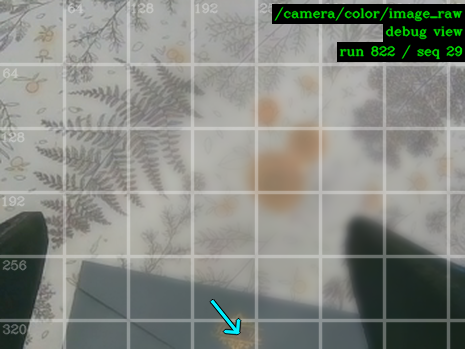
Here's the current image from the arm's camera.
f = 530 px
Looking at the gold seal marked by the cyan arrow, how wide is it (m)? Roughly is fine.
~0.03 meters

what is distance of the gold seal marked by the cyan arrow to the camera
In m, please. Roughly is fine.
~0.35 meters

